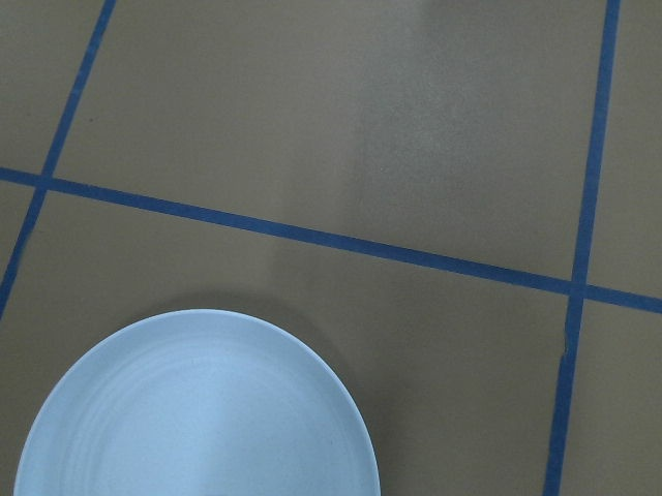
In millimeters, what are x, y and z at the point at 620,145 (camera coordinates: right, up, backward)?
(209, 74, -346)

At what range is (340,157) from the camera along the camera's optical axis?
35.9cm

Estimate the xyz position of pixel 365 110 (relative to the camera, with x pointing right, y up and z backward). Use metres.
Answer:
(0.025, 0.104, -0.365)

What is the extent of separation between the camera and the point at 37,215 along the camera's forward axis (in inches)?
14.43

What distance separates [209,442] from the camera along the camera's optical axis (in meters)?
0.320

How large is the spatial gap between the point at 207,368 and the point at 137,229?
118 mm

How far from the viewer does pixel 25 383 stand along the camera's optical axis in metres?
0.340

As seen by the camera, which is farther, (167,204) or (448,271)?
(167,204)

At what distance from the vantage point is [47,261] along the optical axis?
35.8 centimetres

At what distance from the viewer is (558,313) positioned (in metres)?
0.325

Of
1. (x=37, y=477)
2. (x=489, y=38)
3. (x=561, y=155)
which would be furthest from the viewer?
(x=489, y=38)

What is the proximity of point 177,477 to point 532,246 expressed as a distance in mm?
288

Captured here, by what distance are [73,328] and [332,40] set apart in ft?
0.960

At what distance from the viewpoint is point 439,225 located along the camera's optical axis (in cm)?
34.3

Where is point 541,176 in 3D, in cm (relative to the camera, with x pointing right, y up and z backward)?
(15.1, 5.1, -34.5)

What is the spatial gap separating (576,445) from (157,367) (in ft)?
0.922

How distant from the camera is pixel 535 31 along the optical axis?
14.52 inches

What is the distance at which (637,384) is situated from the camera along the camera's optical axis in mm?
313

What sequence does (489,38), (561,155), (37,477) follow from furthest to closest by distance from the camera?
(489,38)
(561,155)
(37,477)

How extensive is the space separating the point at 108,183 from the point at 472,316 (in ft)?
0.945

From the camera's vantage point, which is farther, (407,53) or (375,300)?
(407,53)

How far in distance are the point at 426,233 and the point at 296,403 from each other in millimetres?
149

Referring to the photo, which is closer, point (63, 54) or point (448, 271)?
point (448, 271)
